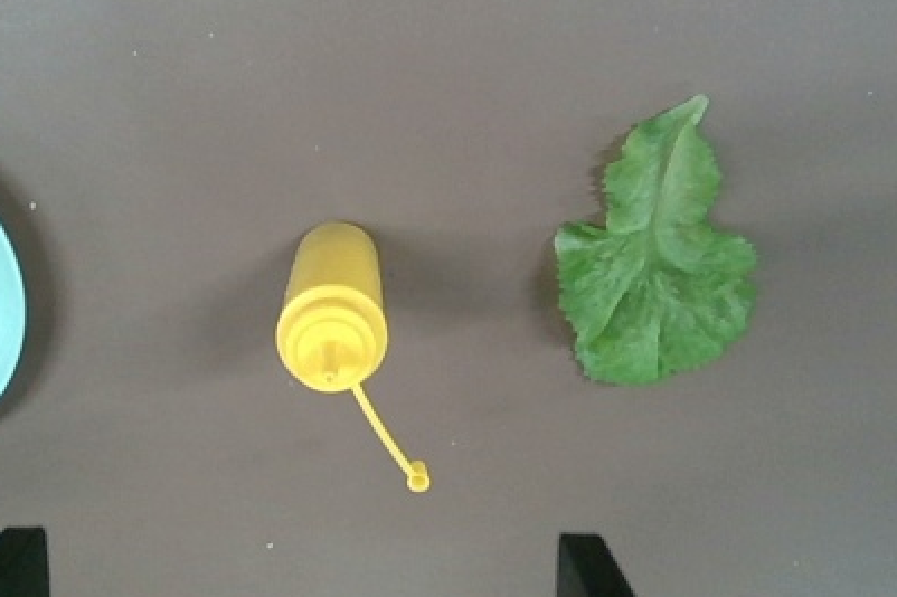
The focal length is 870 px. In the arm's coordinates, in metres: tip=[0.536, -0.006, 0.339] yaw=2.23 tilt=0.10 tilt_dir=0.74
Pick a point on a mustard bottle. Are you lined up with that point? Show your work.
Mustard bottle: pixel (329, 307)
Where the gripper would land: (337, 217)
Gap right in the image ≈ -0.002 m
Gap up in the image ≈ -0.010 m
Image right, in the arm's axes = (cos(yaw), sin(yaw)) = (cos(2.23), sin(2.23)) = (-0.612, 0.790)
Image up, in the arm's axes = (-sin(yaw), cos(yaw)) = (-0.790, -0.612)
Move = gap right × image right + gap up × image up = -0.002 × (-0.612, 0.790) + (-0.010) × (-0.790, -0.612) = (0.009, 0.005) m
Target = tip + move = (0.536, -0.006) + (0.009, 0.005) = (0.545, -0.001) m
Distance to move = √(0.009² + 0.005²) = 0.010 m
Lined up (within 0.02 m)? 0.010 < 0.02, so yes
